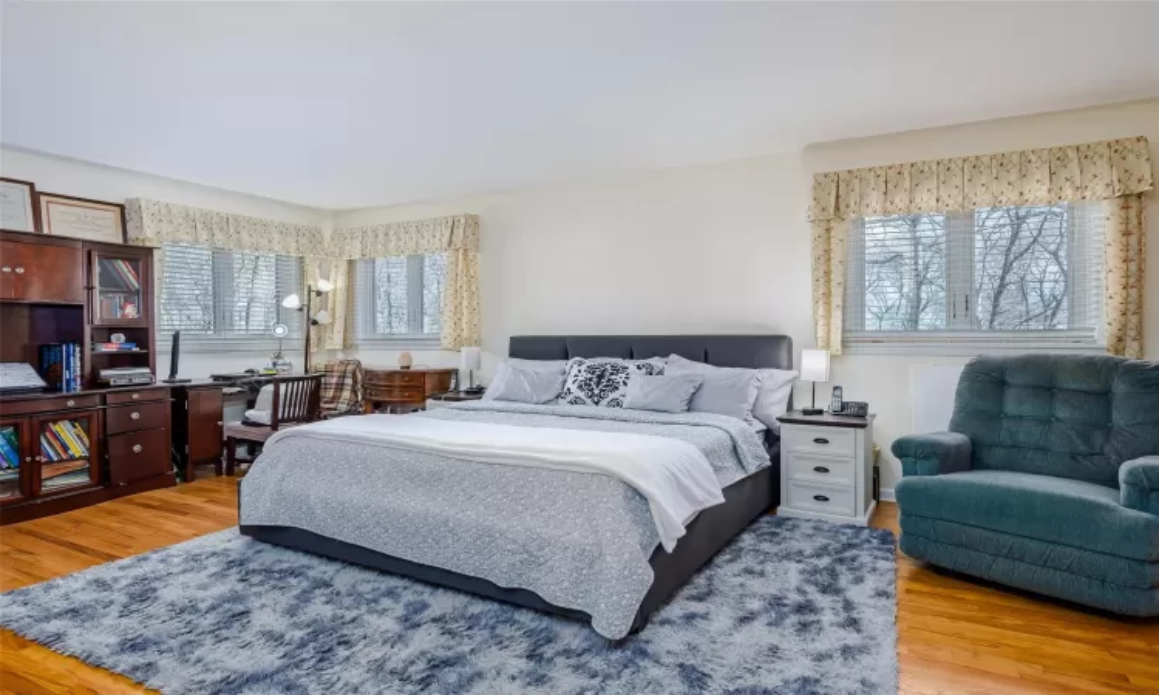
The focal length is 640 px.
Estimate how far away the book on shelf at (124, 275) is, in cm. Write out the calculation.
Edges: (116, 259), (138, 290)
Physical size ~ 28.0 cm
Apparent size = sqrt((138 - 116)**2 + (290 - 259)**2) = 38 px
Depth = focal length * physical size / apparent size = 640 * 28.0 / 38 = 471.6 cm
